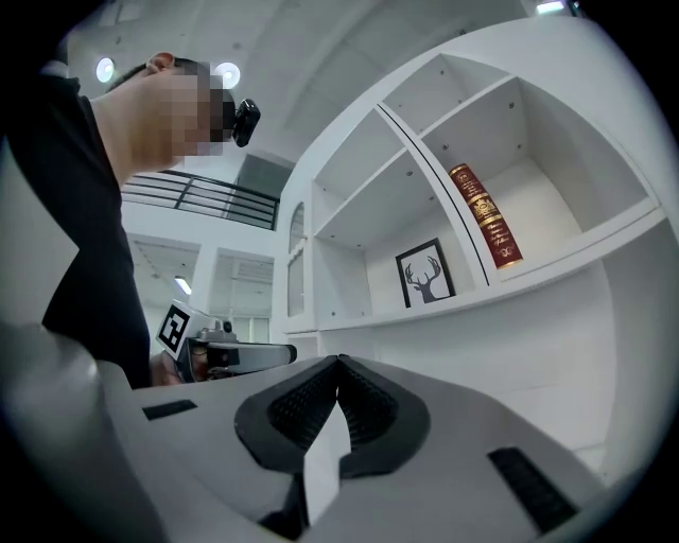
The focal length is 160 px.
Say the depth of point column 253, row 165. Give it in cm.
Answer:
Depth: 289.3 cm.
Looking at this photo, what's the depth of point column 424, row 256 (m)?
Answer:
I'd estimate 0.454 m.
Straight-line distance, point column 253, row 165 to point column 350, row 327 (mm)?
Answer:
Looks like 4066 mm.
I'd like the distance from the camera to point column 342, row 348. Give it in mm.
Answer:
Its depth is about 468 mm.
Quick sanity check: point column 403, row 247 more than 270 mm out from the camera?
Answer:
Yes
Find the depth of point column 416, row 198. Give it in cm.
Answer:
40.6 cm, roughly.
